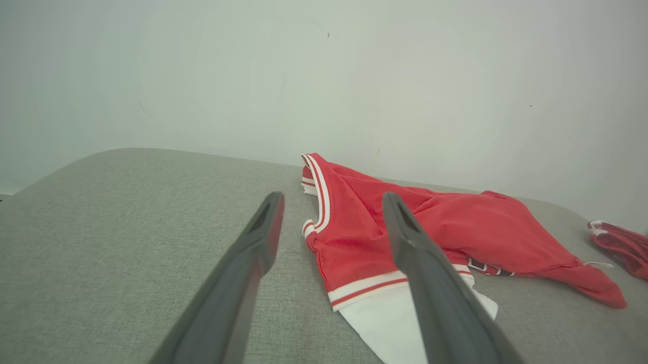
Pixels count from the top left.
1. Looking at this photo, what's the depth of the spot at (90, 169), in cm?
35.7 cm
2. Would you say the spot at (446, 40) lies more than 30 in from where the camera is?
no
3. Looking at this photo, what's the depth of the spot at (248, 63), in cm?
55.8 cm
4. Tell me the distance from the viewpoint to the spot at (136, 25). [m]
0.504 m
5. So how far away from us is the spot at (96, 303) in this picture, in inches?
7.3 in
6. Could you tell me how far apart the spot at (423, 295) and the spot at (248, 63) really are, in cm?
62.0 cm
